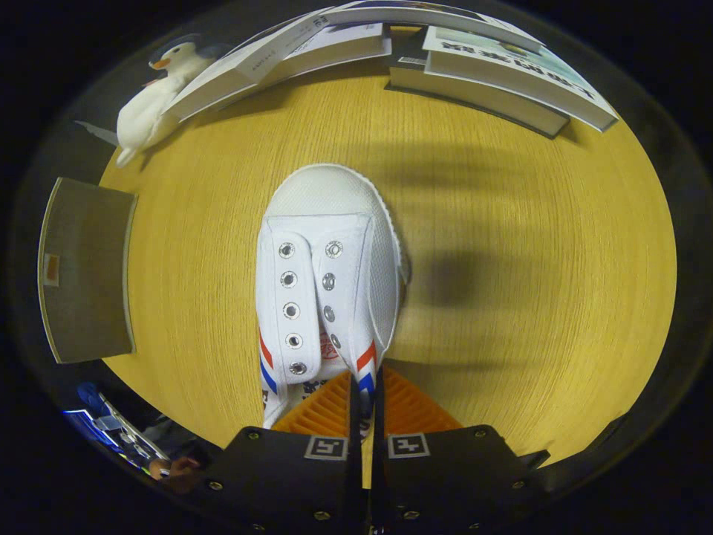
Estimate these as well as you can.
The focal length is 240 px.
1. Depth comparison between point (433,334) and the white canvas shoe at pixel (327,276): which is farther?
Point (433,334)
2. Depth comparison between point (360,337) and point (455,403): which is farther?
Point (455,403)
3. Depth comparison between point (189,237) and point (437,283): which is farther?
Point (189,237)
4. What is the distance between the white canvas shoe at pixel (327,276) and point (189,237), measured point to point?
About 185 millimeters
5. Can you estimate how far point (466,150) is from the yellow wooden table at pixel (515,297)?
About 127 millimeters
